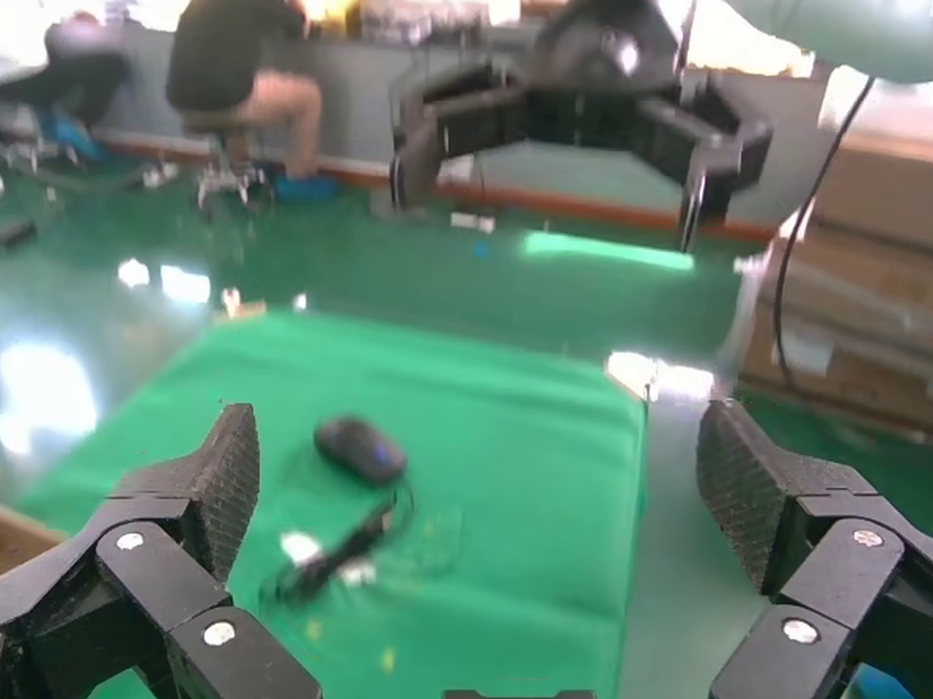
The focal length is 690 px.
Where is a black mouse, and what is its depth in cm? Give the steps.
Pixel: (354, 444)
Edges: (323, 424), (400, 475)
Size in the image = sqrt((400 - 323)^2 + (475 - 424)^2) = 92 px
Real size ≈ 9.8 cm
Distance from the camera = focal length * real size / size in the image = 690 * 9.8 / 92 = 73.5 cm
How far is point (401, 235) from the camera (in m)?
3.170
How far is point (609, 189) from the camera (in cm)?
326.9
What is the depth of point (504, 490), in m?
0.696
